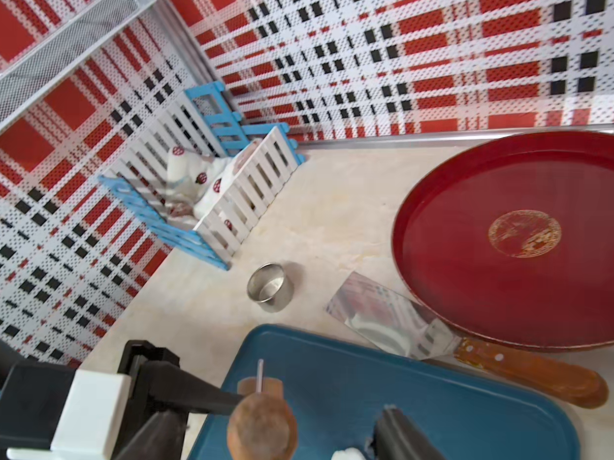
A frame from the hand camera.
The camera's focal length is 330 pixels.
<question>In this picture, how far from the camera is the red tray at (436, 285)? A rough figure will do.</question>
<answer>Around 43 centimetres.</answer>
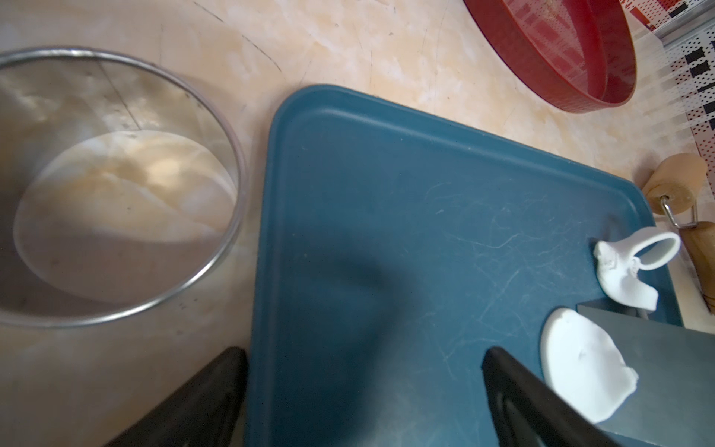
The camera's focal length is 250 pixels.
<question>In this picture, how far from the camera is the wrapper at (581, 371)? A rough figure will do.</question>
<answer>Around 16 centimetres.</answer>
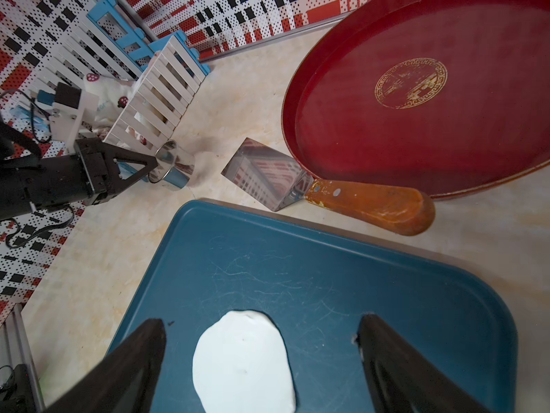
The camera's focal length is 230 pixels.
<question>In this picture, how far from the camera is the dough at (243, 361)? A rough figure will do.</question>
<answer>Around 22 centimetres.</answer>
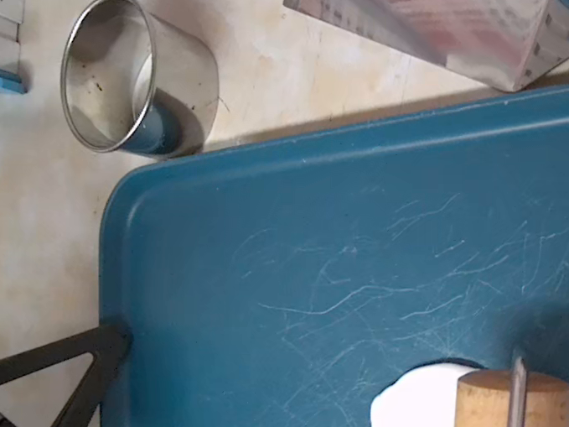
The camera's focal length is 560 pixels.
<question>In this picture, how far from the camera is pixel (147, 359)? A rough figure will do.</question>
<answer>Around 33 centimetres.</answer>
